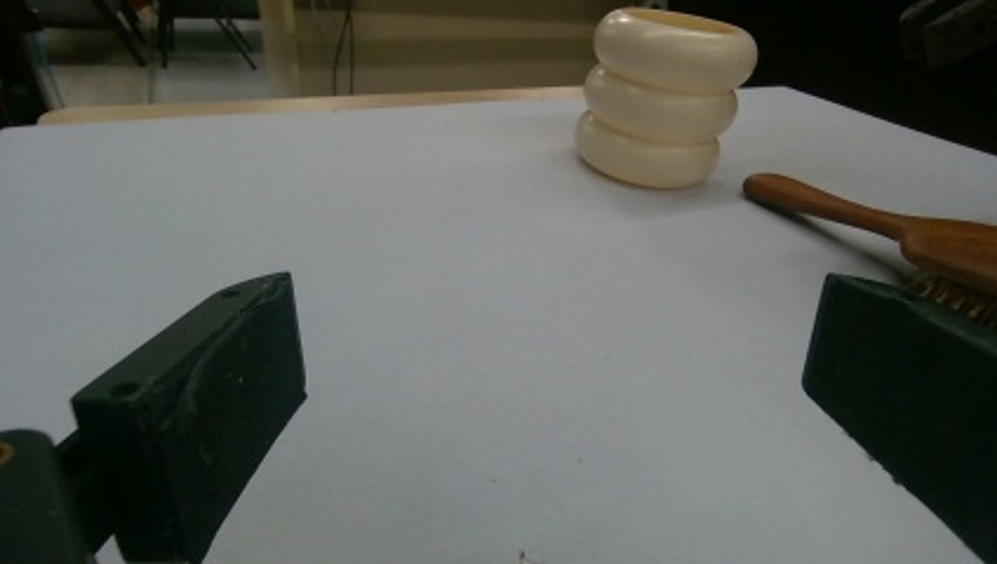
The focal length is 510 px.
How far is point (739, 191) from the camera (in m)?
0.369
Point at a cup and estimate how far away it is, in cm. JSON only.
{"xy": [664, 99], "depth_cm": 31.2}
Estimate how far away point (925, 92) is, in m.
1.014
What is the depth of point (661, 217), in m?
0.320
